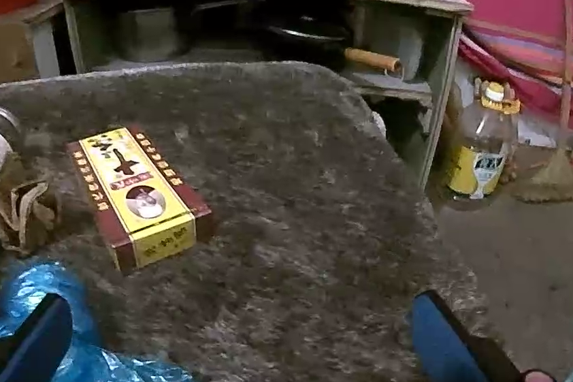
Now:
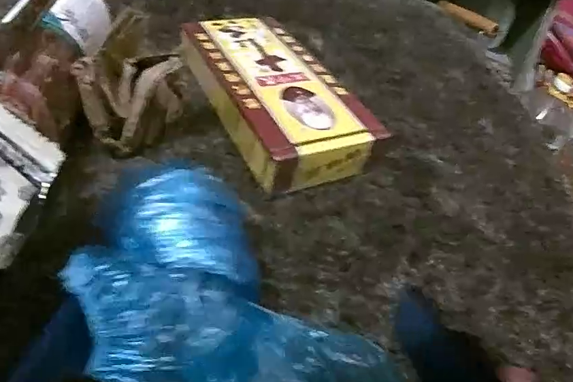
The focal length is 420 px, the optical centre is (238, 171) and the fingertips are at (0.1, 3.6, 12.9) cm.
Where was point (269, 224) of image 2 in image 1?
[118, 293]
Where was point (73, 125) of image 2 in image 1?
out of view
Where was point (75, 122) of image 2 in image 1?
out of view
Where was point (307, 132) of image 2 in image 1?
[141, 222]
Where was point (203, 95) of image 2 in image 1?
[82, 201]
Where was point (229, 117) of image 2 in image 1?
[96, 217]
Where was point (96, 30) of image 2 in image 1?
out of view
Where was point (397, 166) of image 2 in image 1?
[228, 233]
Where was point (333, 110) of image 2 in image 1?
[166, 199]
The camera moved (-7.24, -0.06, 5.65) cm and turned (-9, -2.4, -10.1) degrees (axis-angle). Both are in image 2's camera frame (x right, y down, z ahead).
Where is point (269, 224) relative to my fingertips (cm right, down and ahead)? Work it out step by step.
Match in image 1: (118, 293)
Lens distortion: too large to triangulate
Estimated depth ≈ 15.9 cm
Right of the camera = (x - centre x) · depth / focal length = (269 - 238) · 15.9 / 420 = 1.2 cm
Down from the camera = (y - centre y) · depth / focal length = (224 - 171) · 15.9 / 420 = 2.0 cm
Offset = (right, down, depth) - fingertips = (1.2, 2.0, 15.9) - (0.1, 3.6, 12.9) = (1.1, -1.6, 3.0) cm
Is that point where the fingertips would close? no
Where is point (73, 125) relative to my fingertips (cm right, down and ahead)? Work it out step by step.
Match in image 1: out of view, so can't triangulate
Estimated depth ≈ 16.6 cm
Right of the camera ≈ -7.0 cm
Down from the camera ≈ -1.9 cm
Offset = (right, down, depth) - fingertips = (-7.0, -1.9, 16.6) - (0.1, 3.6, 12.9) = (-7.1, -5.5, 3.7) cm
Is that point where the fingertips would close? no
